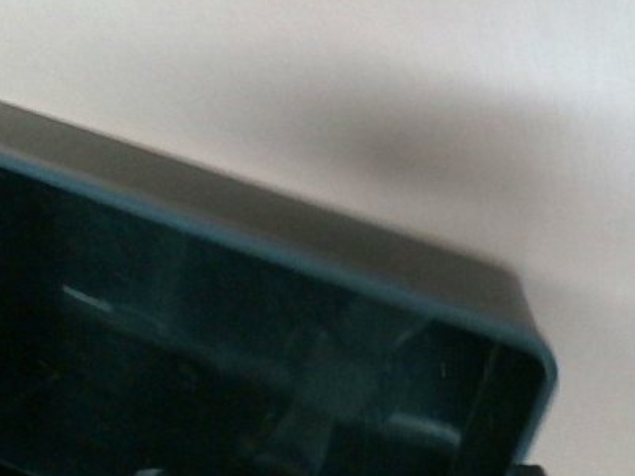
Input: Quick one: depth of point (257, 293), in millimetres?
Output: 308 millimetres
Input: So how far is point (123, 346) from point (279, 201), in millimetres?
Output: 136 millimetres
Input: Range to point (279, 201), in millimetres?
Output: 271 millimetres
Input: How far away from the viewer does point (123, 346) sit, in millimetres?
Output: 341 millimetres
